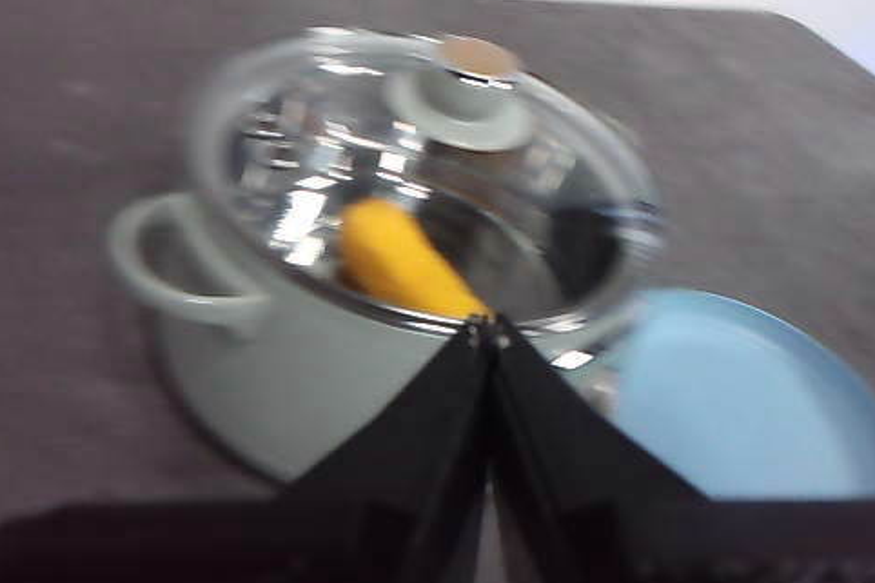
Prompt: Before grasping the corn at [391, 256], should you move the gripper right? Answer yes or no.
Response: No

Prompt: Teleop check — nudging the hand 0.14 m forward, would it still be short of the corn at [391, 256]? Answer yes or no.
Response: Yes

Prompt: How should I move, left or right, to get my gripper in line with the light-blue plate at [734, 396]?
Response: right

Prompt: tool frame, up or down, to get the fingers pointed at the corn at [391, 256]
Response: down

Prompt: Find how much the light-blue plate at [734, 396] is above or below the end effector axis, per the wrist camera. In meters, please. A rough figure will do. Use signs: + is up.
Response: -0.24

